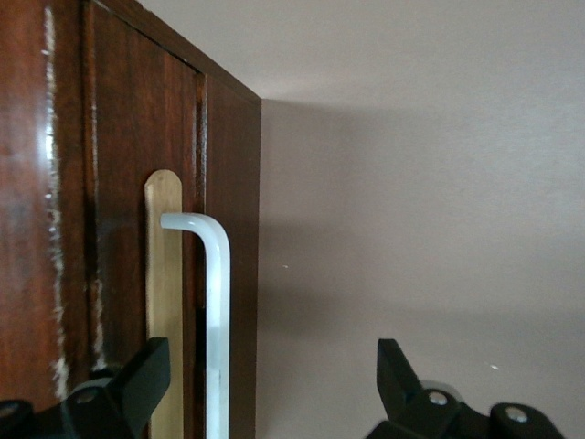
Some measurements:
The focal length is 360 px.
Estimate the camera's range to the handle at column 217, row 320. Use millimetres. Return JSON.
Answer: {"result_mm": 167}
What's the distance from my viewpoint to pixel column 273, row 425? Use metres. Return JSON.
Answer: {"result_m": 0.335}
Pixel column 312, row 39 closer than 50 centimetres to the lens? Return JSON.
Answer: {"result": true}
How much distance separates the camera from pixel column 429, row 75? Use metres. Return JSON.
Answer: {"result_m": 0.275}
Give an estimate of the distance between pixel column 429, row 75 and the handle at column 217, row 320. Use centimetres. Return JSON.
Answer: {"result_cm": 24.0}
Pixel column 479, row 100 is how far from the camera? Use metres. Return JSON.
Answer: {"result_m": 0.268}
